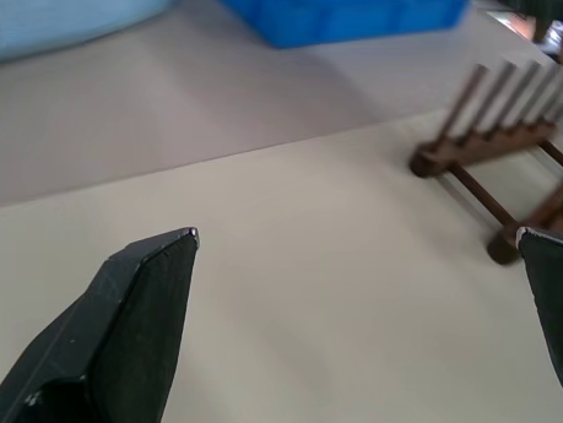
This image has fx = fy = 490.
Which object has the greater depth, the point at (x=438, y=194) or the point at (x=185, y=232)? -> point at (x=438, y=194)
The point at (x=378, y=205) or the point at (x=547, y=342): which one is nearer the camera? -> point at (x=547, y=342)
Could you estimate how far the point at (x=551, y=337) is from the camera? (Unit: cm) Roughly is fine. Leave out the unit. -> 9
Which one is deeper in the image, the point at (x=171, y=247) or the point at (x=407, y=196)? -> point at (x=407, y=196)
